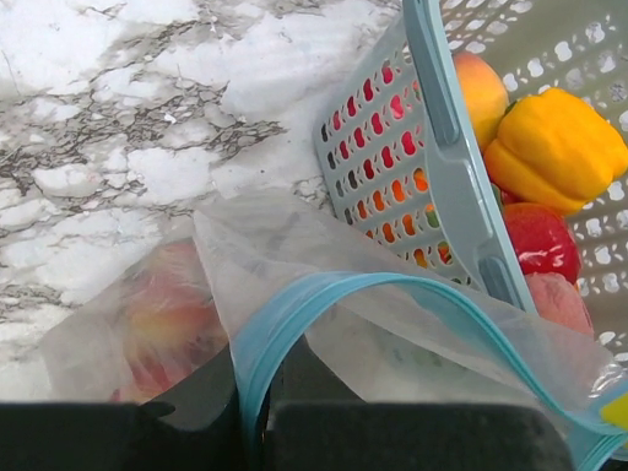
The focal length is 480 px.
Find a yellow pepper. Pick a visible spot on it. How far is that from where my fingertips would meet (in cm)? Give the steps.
Where the fingertips would meet: at (270, 320), depth ≈ 14.9 cm
Yellow pepper: at (555, 155), depth ≈ 31.2 cm
Forward = object depth - fingertip depth = 31.2 - 14.9 = 16.3 cm
Right of the fingertips ≈ 17.8 cm
Down from the fingertips ≈ -8.7 cm
Total distance = √(forward² + right² + down²) = √(16.3² + 17.8² + (-8.7)²) = 25.7 cm
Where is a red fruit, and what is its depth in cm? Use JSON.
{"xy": [543, 244], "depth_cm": 30.5}
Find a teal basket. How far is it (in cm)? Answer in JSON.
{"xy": [561, 23], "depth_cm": 33.7}
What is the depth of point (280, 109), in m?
0.383
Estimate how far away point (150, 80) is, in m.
0.343
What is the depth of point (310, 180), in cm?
38.3
